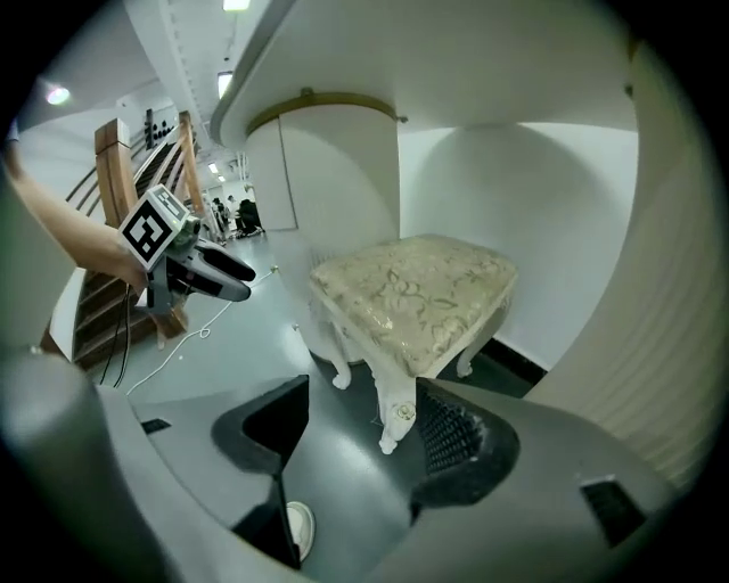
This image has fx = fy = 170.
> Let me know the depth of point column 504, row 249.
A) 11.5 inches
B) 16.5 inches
B)
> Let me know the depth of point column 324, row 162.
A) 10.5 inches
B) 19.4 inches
A)
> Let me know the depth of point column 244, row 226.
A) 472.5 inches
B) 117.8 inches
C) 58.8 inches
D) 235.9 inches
B)
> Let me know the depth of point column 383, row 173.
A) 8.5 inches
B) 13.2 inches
B)
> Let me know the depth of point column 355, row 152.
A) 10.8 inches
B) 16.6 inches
A)
